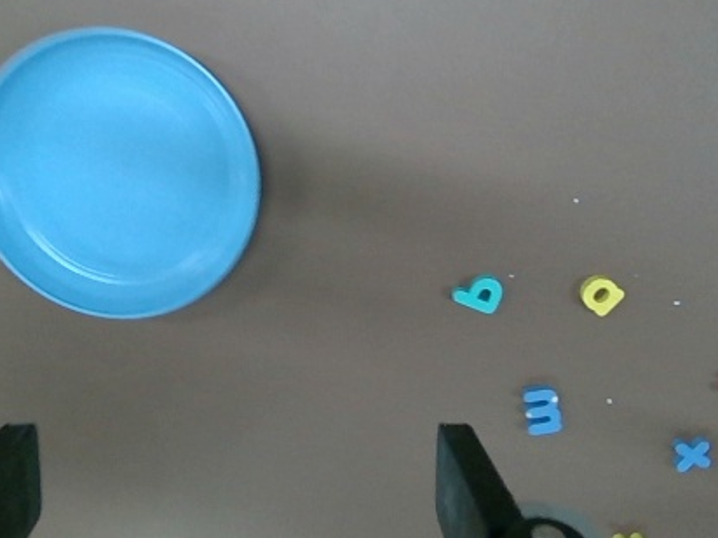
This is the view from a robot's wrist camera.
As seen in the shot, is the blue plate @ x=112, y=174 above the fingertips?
yes
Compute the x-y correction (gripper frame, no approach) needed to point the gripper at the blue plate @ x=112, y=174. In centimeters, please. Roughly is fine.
left 11; up 4
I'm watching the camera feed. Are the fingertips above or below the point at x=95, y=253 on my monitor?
below
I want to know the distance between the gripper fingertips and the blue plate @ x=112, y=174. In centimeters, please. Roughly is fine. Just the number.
33
